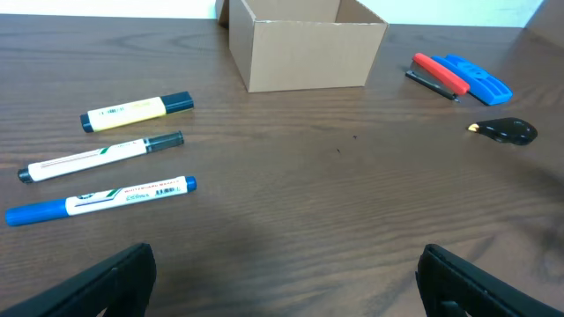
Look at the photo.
Q1. Is the blue marker @ (62, 208) neither left of the centre nor in the exact middle of the photo? Answer in JSON.
A1. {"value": "no"}

Q2. Suppose the white marker @ (41, 171) were carried across to the other side of the gripper. Would the gripper then be to the left of it, as the camera sees it? Answer in JSON.
A2. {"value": "yes"}

Q3. Which side should I shove the blue marker @ (62, 208) from, right or left, so it slides out of the frame across the closer side edge? Answer in JSON.
A3. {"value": "right"}

